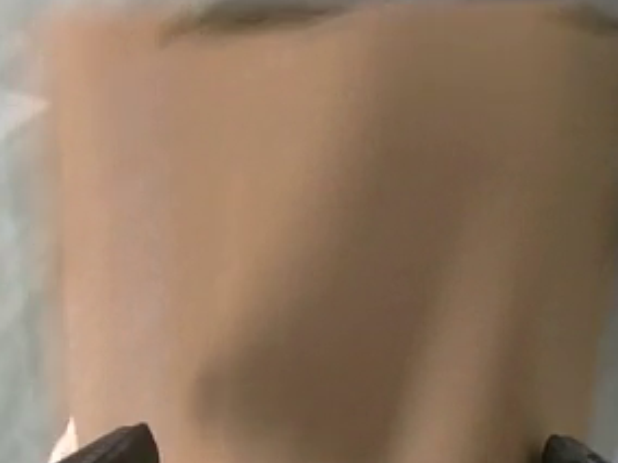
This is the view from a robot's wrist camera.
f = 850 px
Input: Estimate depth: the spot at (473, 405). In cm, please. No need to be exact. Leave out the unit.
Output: 14
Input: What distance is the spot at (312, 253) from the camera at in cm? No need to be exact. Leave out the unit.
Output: 14
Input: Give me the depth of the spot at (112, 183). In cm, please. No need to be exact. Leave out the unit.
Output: 17
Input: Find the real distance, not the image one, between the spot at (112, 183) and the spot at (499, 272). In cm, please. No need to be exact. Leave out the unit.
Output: 8
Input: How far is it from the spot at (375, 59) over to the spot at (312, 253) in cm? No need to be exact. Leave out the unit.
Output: 3
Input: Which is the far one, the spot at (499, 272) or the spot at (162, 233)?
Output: spot at (162, 233)
